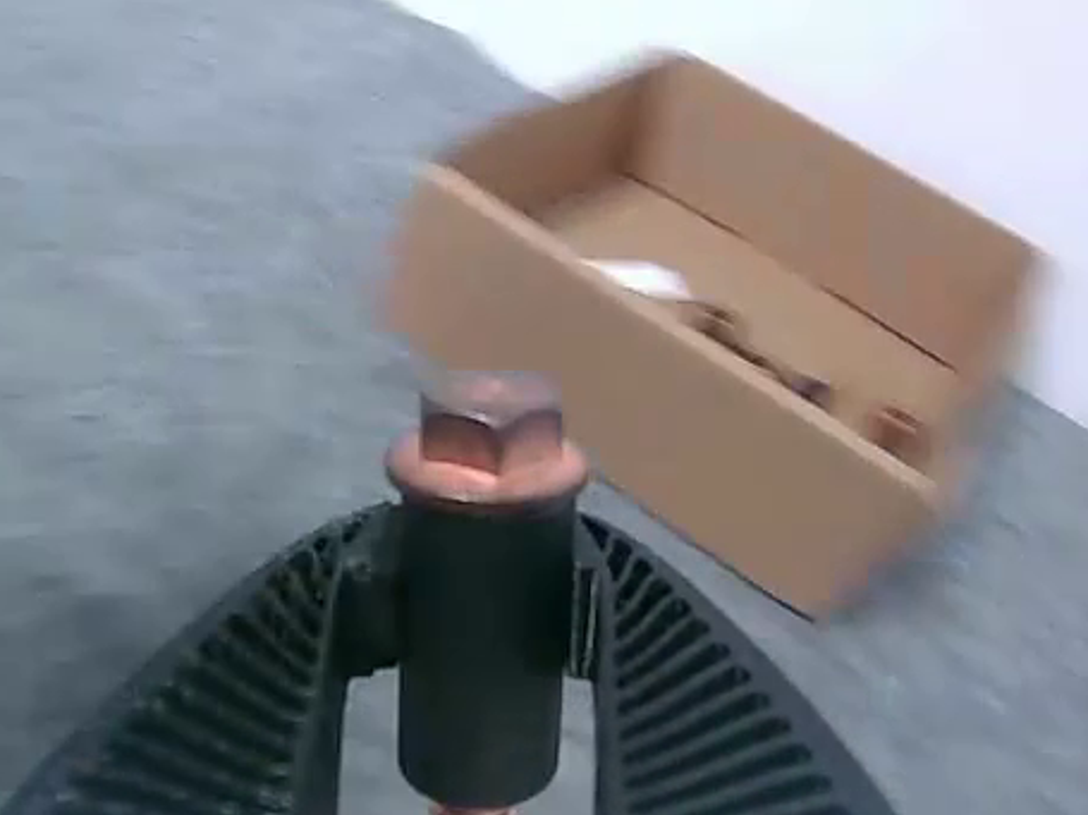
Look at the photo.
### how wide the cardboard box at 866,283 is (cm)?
19.2 cm, roughly.

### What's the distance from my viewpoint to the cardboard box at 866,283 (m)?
The camera is 0.476 m from the cardboard box at 866,283.

